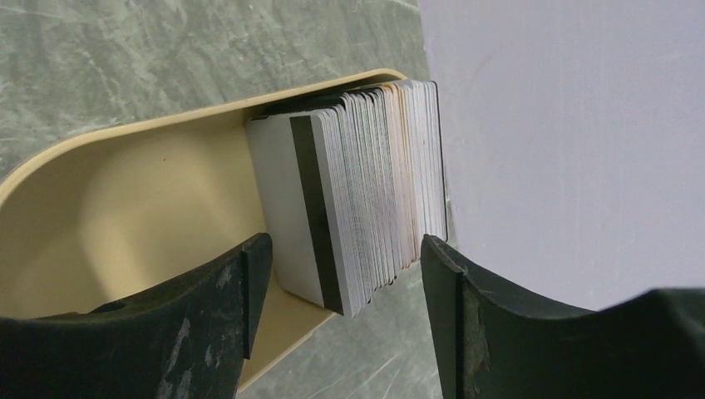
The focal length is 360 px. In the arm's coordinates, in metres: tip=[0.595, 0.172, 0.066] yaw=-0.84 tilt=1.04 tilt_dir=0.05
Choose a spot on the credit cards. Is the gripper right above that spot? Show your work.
Credit cards: at (358, 199)
Spot straight below the gripper: (345, 242)
Offset right in the image ~ 0.006 m
Offset up in the image ~ 0.017 m
Image right, in the arm's axes = (cos(yaw), sin(yaw)) = (cos(-0.84), sin(-0.84)) = (0.667, -0.745)
Image up, in the arm's axes = (-sin(yaw), cos(yaw)) = (0.745, 0.667)
Move = offset right * image right + offset up * image up = 0.006 * (0.667, -0.745) + 0.017 * (0.745, 0.667) = (0.017, 0.007) m
Goal = tip + move = (0.595, 0.172) + (0.017, 0.007) = (0.612, 0.179) m
Length of the move = sqrt(0.017**2 + 0.007**2) = 0.018 m
Lined up (within 0.02 m)? 0.018 < 0.02, so yes
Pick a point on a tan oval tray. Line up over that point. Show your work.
Tan oval tray: at (116, 208)
Spot straight below the gripper: (345, 242)
Offset right in the image ~ -0.068 m
Offset up in the image ~ 0.017 m
Image right, in the arm's axes = (cos(yaw), sin(yaw)) = (cos(-0.84), sin(-0.84)) = (0.667, -0.745)
Image up, in the arm's axes = (-sin(yaw), cos(yaw)) = (0.745, 0.667)
Move = offset right * image right + offset up * image up = -0.068 * (0.667, -0.745) + 0.017 * (0.745, 0.667) = (-0.033, 0.062) m
Goal = tip + move = (0.595, 0.172) + (-0.033, 0.062) = (0.562, 0.234) m
Length of the move = sqrt((-0.033)**2 + 0.062**2) = 0.070 m
Lined up already (within 0.02 m)? 0.070 >= 0.02, so no
